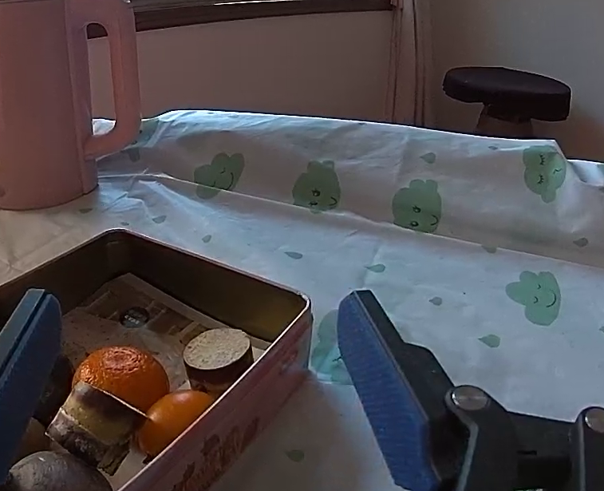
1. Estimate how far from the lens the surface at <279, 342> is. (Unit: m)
0.222 m.
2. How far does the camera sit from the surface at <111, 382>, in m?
0.204 m.
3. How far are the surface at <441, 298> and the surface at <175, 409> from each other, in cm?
20.0 cm.
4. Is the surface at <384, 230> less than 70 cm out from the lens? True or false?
True.
